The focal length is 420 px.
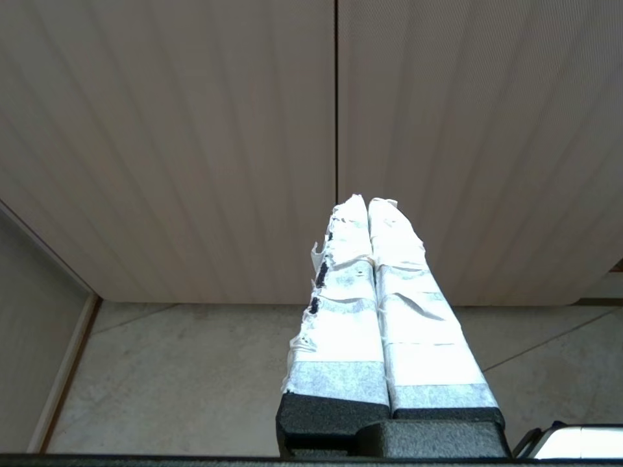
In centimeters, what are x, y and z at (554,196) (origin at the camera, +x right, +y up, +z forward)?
(28.9, 4.4, 48.9)

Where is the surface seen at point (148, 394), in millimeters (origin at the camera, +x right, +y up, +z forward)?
(-275, -273, 727)

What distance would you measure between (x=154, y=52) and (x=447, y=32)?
24.2 cm

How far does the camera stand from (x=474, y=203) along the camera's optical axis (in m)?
0.509

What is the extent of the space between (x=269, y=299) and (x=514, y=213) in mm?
426

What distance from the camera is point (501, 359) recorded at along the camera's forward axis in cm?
73.0

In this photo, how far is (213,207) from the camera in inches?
21.16

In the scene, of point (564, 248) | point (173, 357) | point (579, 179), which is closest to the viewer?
point (579, 179)

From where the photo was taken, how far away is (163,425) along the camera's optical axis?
0.697m

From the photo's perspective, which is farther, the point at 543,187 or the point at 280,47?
the point at 543,187

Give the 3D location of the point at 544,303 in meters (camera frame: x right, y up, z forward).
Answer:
(0.410, -0.123, 0.722)

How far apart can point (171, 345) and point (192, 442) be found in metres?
0.175

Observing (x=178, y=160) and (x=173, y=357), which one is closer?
(x=178, y=160)

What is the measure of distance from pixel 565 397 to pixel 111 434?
2.468 feet

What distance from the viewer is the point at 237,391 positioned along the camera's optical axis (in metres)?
0.724

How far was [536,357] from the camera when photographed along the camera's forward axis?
72.8 cm

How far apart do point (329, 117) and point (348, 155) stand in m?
0.055

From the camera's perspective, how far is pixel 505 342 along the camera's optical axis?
74.9 cm

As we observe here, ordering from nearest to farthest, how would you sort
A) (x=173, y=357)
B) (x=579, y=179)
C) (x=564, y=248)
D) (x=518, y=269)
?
(x=579, y=179) → (x=564, y=248) → (x=518, y=269) → (x=173, y=357)

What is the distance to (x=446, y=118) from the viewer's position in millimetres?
404

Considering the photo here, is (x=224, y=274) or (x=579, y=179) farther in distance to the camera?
(x=224, y=274)

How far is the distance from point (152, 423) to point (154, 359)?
108 mm

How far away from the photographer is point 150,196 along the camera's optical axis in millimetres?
523
